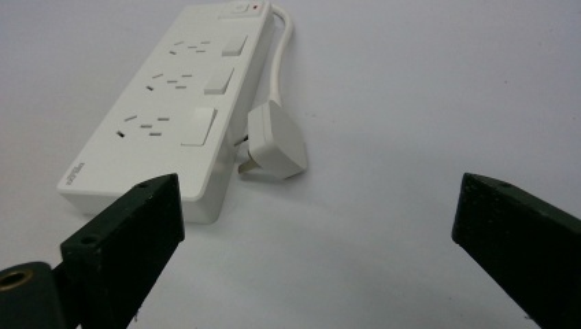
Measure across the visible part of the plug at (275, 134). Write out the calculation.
True span ≈ 3.9 cm
Endpoints: (271, 174), (279, 105)
Span in pixels = √((279 − 271)² + (174 − 105)²) = 69 px
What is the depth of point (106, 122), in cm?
18.9
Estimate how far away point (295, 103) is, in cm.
21.5
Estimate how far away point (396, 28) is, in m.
0.263
